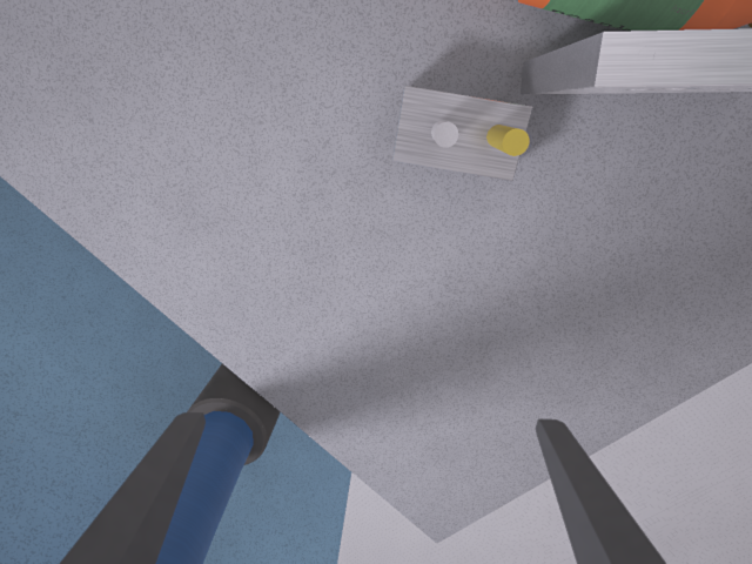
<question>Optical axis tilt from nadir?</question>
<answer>22°</answer>
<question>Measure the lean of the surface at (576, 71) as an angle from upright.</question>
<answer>0°</answer>
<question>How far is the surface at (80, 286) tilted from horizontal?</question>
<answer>90°</answer>
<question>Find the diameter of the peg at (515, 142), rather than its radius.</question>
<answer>15 mm</answer>
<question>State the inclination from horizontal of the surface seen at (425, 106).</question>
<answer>0°</answer>
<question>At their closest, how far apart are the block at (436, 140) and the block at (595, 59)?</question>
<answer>9 mm</answer>
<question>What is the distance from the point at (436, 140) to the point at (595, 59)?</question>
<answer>94 mm</answer>
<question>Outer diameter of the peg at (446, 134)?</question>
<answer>15 mm</answer>
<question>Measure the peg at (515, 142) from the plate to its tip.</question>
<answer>55 mm</answer>
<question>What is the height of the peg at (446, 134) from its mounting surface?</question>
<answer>34 mm</answer>
